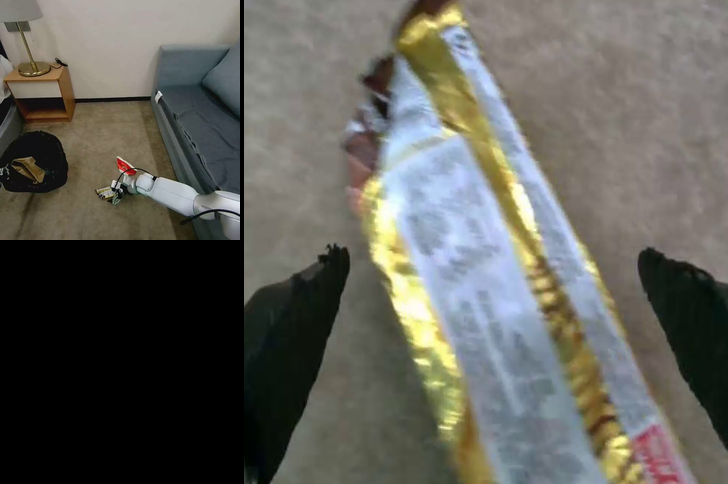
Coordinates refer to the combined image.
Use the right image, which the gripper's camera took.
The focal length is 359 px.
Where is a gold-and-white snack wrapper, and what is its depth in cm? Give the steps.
Position in the image: (480, 313)
Endpoints: (399, 318), (575, 236)
Size in pixels = √((575 - 399)² + (318 - 236)²) = 194 px
Actual size ≈ 6.5 cm
Distance = focal length × actual size / size in pixels = 359 × 6.5 / 194 = 12.0 cm
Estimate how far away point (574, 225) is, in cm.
14.0
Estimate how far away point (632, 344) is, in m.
0.133
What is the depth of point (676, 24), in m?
0.159
